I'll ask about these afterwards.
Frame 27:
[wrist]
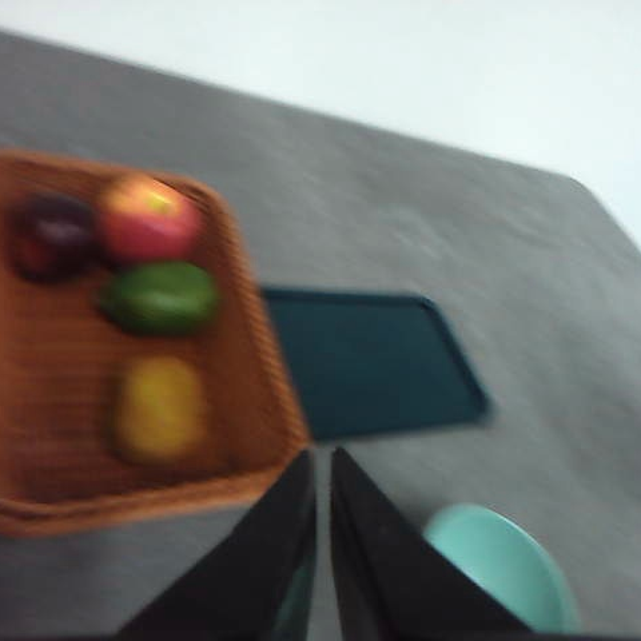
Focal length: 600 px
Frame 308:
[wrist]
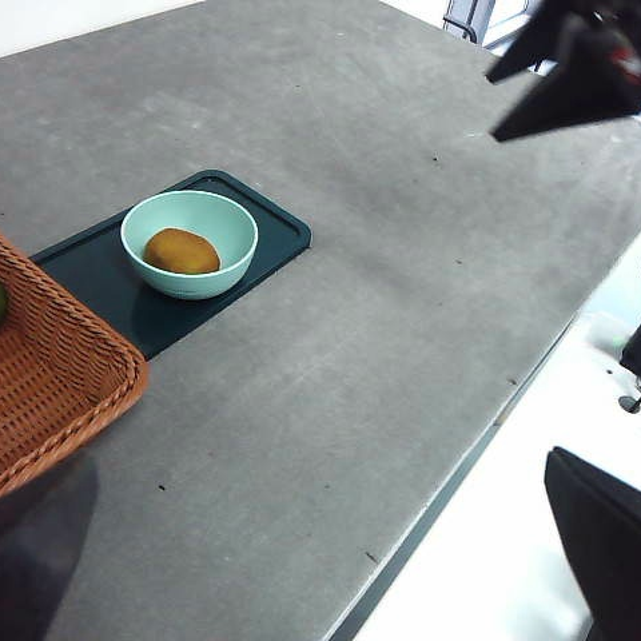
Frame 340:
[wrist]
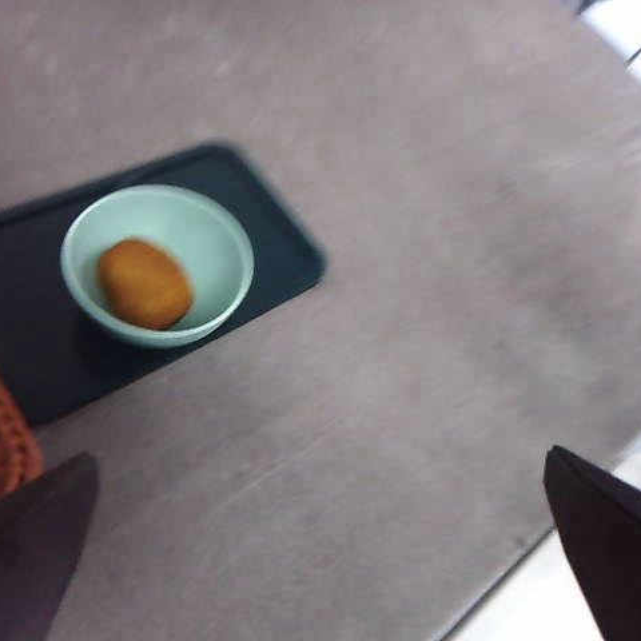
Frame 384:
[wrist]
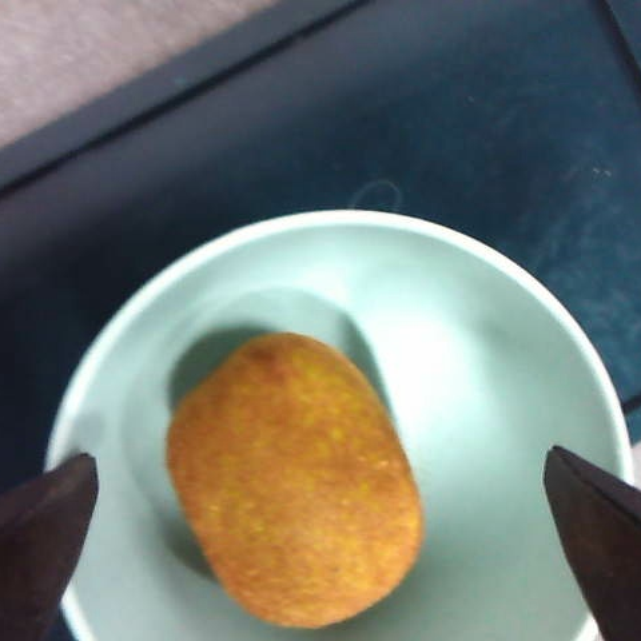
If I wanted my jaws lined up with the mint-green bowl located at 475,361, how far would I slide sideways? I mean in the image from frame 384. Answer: 0.043 metres to the right
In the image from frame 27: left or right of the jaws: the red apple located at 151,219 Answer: Left
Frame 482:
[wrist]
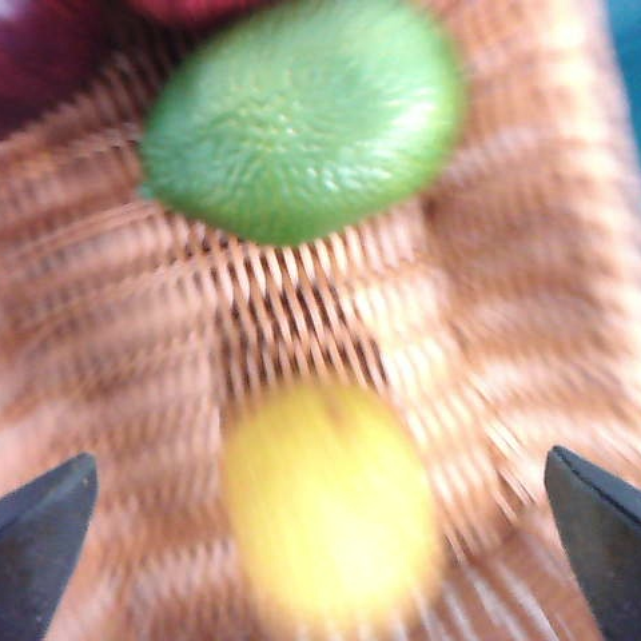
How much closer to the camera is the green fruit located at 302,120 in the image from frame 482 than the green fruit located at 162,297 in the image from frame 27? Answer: 0.284 metres
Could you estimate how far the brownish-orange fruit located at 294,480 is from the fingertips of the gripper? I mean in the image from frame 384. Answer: 0.019 metres
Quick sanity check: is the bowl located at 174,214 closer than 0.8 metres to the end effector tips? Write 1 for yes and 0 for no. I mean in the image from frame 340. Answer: 1
